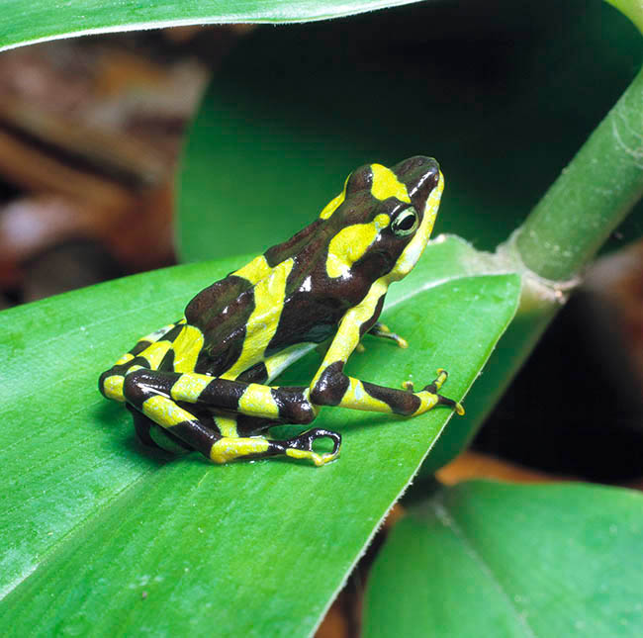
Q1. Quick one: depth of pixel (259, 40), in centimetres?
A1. 13.7 cm

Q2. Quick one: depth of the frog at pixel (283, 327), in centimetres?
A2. 10.8 cm

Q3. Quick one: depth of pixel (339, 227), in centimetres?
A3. 10.8 cm

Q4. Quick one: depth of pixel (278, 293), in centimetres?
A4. 10.8 cm

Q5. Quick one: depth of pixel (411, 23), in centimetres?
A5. 13.2 cm

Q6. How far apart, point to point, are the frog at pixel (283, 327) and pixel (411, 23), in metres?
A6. 0.046 m

